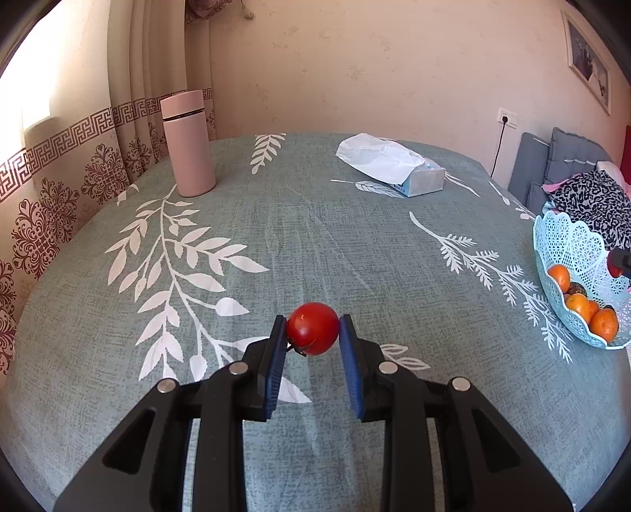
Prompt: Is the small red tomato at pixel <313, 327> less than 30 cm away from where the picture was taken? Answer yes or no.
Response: Yes.

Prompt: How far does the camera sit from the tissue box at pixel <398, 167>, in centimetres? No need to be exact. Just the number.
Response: 30

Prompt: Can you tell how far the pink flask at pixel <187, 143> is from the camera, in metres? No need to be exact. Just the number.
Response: 0.28

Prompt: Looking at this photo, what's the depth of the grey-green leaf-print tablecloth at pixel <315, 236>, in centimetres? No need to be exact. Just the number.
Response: 26

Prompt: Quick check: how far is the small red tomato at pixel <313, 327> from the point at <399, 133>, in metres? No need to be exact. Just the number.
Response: 1.17

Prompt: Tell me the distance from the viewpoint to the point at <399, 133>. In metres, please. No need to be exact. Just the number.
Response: 0.99

